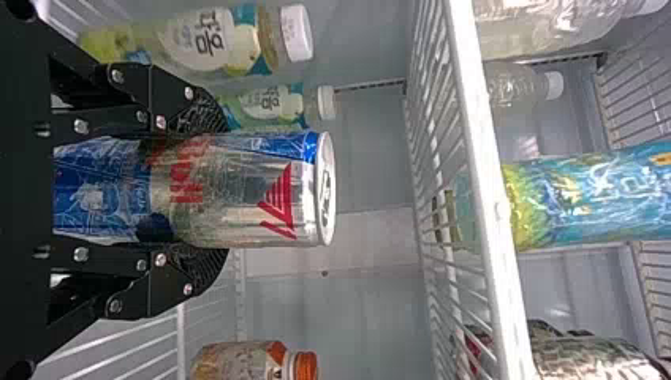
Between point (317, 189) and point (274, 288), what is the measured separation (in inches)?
16.86

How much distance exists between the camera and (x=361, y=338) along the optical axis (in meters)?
0.504

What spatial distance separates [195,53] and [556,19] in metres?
0.255

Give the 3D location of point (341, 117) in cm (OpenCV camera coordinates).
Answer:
(0.0, -11.3, 55.3)

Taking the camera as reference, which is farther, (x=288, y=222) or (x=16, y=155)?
(x=288, y=222)

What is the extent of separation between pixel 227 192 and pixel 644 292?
55.5 cm

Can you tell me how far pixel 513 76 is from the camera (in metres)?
0.359

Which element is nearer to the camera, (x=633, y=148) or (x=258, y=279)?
(x=633, y=148)

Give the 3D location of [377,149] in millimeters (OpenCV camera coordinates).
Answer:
(57, -61, 538)

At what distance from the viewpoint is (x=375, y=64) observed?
1.542 ft

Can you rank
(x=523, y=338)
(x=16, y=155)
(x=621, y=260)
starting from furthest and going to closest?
(x=621, y=260)
(x=523, y=338)
(x=16, y=155)

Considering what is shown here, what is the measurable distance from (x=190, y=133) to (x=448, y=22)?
15.1 centimetres

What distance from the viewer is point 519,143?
1.703ft

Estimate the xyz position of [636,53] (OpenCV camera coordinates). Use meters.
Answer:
(0.372, -0.170, 0.429)

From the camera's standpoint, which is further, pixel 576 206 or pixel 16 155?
pixel 576 206

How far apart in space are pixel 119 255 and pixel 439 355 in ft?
1.478

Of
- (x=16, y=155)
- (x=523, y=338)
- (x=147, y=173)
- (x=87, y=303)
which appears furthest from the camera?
(x=523, y=338)

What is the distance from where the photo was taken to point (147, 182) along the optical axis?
0.135 metres

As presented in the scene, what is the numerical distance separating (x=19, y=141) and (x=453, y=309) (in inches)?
12.79

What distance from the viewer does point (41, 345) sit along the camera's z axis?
3.28 inches

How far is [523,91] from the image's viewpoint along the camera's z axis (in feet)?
1.183

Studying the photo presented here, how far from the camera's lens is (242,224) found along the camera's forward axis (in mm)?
135

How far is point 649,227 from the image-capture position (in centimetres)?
21.2
